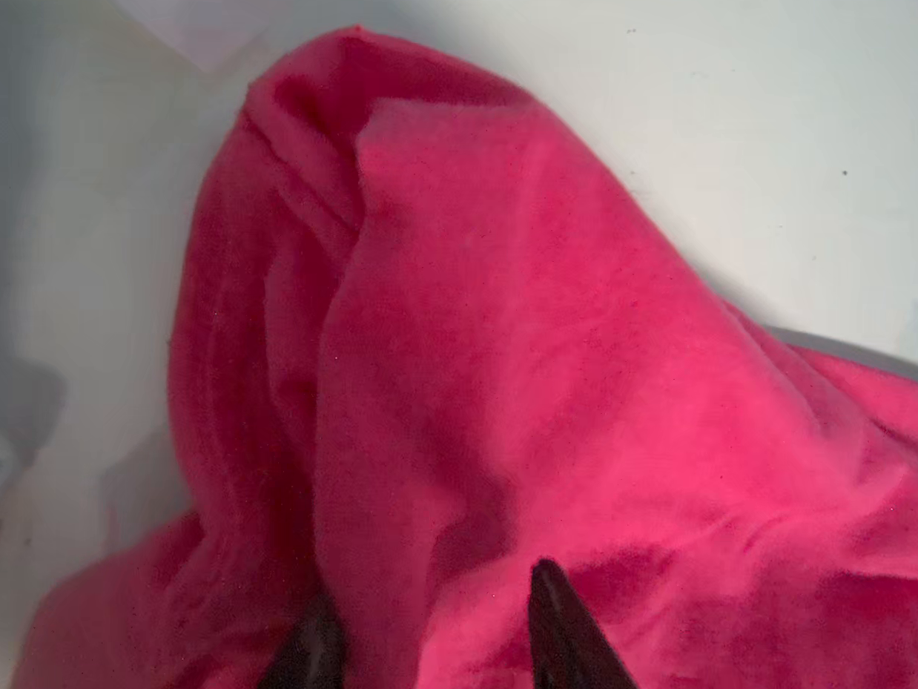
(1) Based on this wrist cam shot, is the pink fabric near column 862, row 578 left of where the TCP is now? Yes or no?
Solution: no
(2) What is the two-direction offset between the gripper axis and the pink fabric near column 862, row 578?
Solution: 10.7 centimeters right; 2.8 centimeters down
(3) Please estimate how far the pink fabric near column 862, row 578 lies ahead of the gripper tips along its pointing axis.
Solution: 1.9 centimeters
